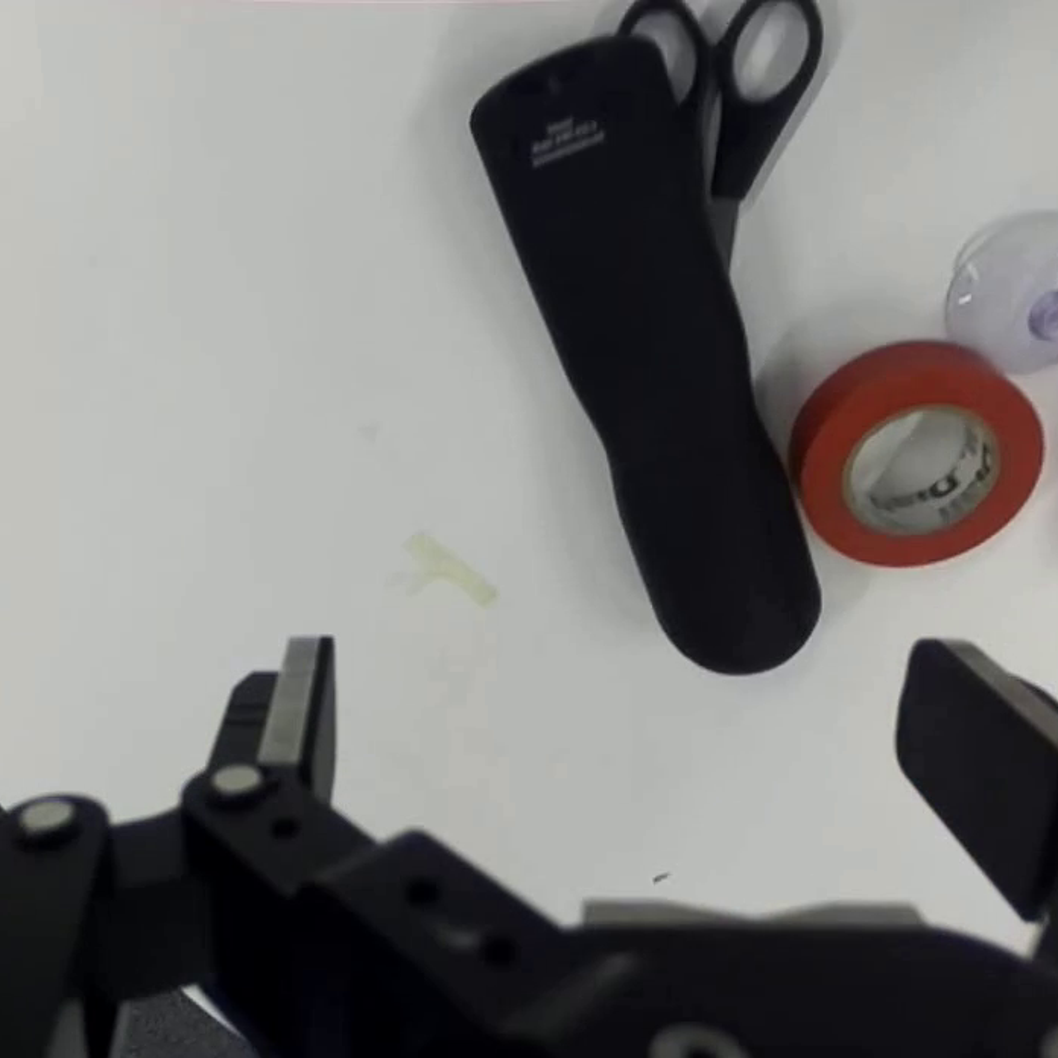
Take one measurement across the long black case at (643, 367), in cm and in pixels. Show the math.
Real span ≈ 4.7 cm
Edges: (574, 394), (742, 330)
Apparent span = √((742 - 574)² + (394 - 330)²) = 180 px
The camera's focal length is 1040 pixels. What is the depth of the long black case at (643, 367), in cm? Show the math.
Depth = focal length · real span / apparent span = 1040 · 4.7 / 180 = 27.2 cm
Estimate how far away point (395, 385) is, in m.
0.318
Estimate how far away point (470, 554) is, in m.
0.346
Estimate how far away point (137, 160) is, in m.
0.291
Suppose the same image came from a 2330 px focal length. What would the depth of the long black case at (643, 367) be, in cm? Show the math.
Depth = focal length · real span / apparent span = 2330 · 4.7 / 180 = 60.8 cm
